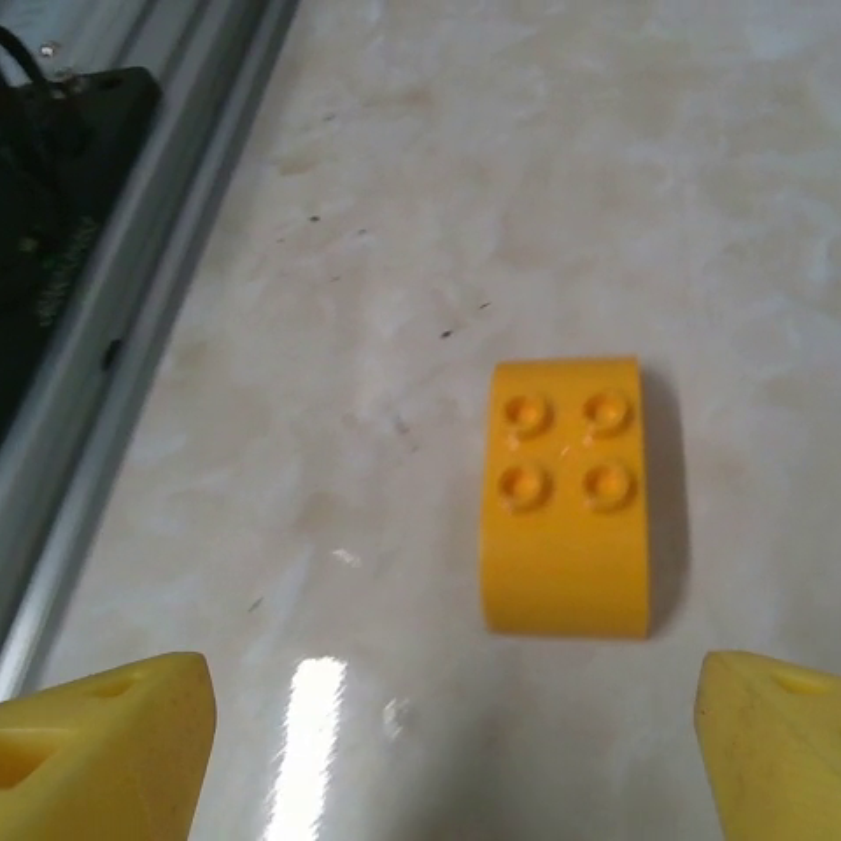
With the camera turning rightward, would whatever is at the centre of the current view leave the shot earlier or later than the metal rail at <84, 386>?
later
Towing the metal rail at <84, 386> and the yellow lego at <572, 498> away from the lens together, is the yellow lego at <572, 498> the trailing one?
yes
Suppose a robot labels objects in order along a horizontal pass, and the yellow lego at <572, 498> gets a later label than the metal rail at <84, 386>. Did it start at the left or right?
left
